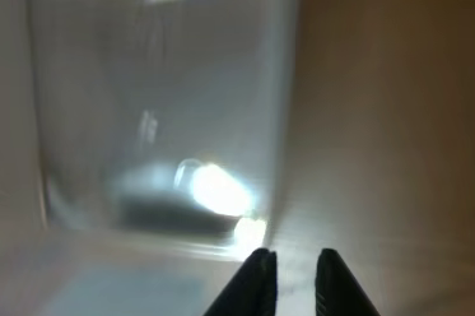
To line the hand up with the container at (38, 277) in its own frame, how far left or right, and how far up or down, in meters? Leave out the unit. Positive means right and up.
(-0.189, -0.154)
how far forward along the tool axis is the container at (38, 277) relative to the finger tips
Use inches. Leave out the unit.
6.2
